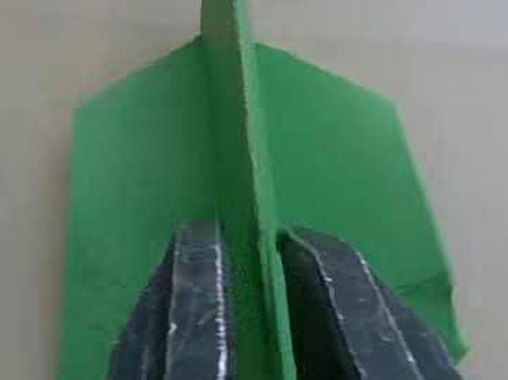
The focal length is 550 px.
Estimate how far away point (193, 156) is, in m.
0.136
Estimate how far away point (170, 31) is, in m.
0.168
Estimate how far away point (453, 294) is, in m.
0.127
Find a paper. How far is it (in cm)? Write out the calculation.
Location: (149, 157)
Endpoints: (74, 145), (401, 129)
Span in pixels = √((401 - 74)² + (145 - 129)²) = 327 px
True span ≈ 8.8 cm
Distance from the camera = focal length · true span / span in pixels = 550 · 8.8 / 327 = 14.8 cm
